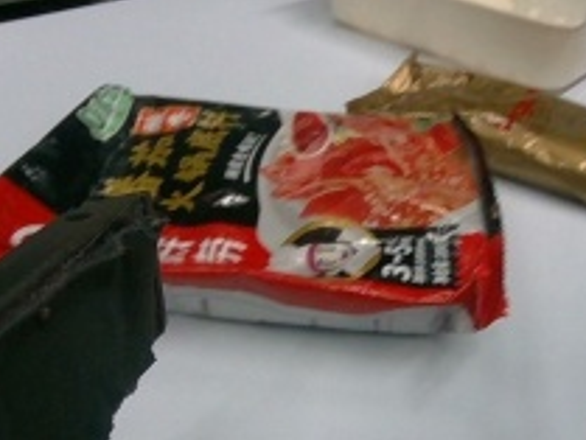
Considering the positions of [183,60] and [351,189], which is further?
[183,60]

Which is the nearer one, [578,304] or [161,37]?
[578,304]

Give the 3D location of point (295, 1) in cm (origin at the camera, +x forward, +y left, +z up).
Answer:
(55.7, -0.3, 20.0)

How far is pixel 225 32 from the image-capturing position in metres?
0.49

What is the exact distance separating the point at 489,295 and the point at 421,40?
0.30 m

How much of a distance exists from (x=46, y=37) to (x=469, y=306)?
39.6cm

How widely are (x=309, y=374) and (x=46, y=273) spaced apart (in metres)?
0.15

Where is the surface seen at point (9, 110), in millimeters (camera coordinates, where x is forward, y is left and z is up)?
(378, 160, 63)

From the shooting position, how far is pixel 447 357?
21.8 cm

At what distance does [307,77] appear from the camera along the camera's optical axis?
16.51 inches

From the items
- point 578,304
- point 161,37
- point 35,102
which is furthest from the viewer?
point 161,37

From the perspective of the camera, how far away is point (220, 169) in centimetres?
28.0

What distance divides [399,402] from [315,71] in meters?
0.28

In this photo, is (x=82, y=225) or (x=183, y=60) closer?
(x=82, y=225)

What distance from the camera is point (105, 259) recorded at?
7.8 centimetres

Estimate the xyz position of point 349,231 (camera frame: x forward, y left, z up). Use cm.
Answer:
(23.0, -2.2, -0.4)

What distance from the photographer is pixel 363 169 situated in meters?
0.25

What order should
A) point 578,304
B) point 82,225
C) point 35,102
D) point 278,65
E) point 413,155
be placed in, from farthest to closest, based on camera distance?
point 278,65
point 35,102
point 413,155
point 578,304
point 82,225

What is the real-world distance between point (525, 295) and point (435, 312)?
63 mm

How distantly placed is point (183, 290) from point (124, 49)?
283mm

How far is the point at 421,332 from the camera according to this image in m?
0.22

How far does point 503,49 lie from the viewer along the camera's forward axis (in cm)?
39.6

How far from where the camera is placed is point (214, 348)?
22.5 centimetres
